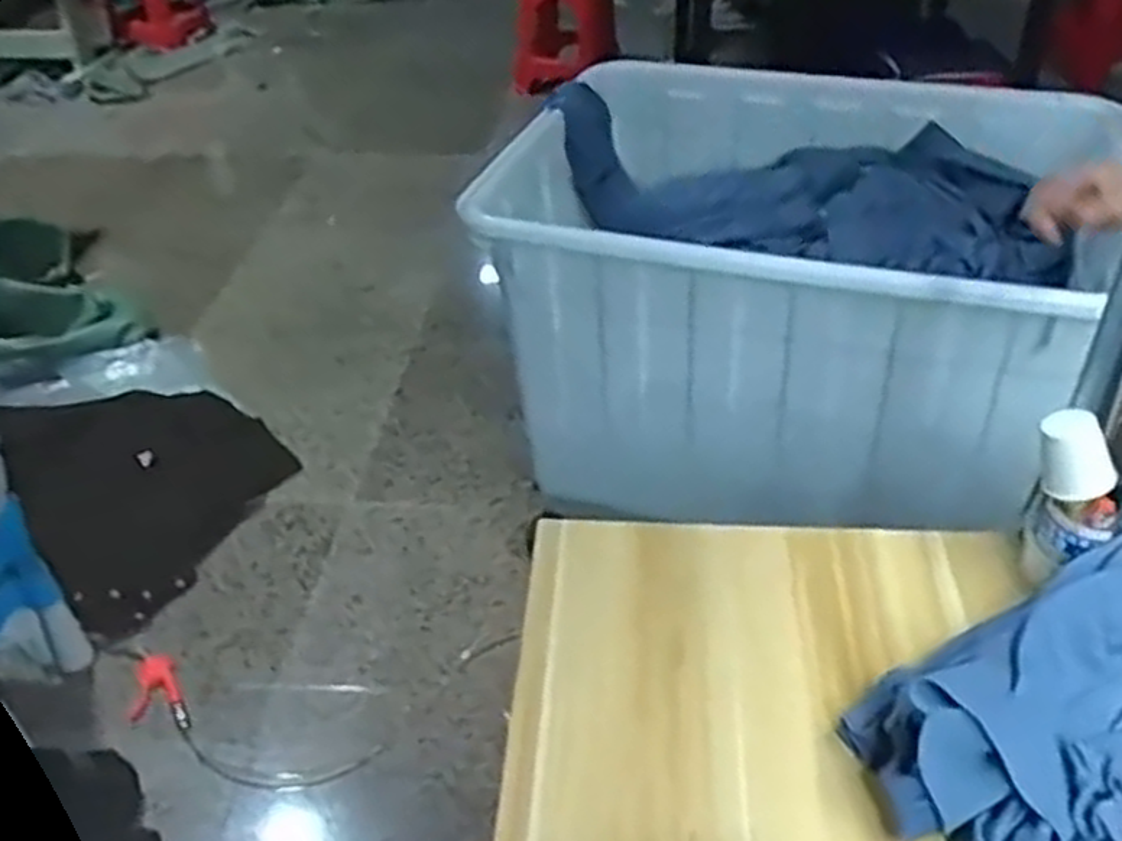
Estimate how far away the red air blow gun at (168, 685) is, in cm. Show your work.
Edge pixels: (141, 657), (186, 732)
Physical size ≈ 15.4 cm
Apparent size = √((186 − 141)² + (732 − 657)²) = 87 px
Focal length ≈ 1010 px
Distance = focal length × physical size ÷ apparent size = 1010 × 15.4 ÷ 87 = 178.8 cm
